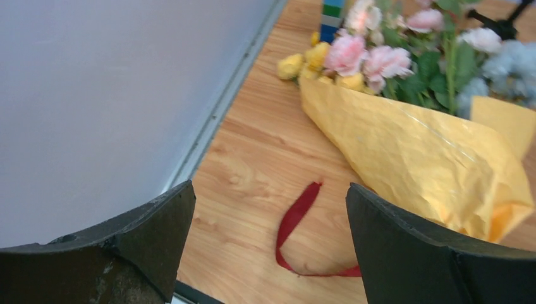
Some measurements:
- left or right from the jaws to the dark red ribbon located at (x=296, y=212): right
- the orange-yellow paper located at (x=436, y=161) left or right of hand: right
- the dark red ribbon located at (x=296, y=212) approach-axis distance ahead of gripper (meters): 0.112
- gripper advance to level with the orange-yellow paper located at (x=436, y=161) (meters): 0.104
